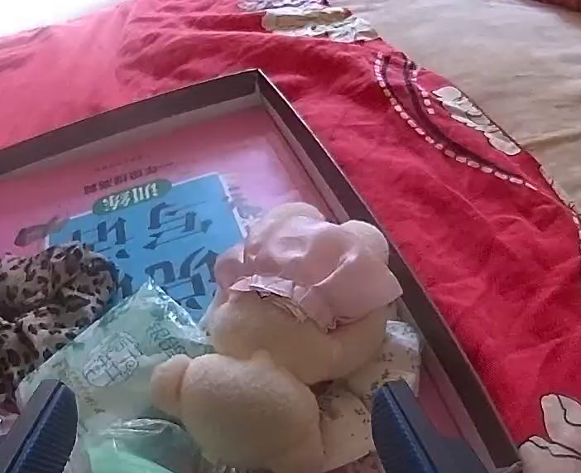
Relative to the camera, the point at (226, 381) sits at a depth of 152 mm.
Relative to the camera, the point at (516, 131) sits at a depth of 311 mm.
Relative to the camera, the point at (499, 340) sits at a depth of 199 mm.
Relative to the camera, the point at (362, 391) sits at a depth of 176 mm.
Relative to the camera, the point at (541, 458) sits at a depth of 156 mm.
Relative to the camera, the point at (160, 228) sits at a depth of 280 mm.
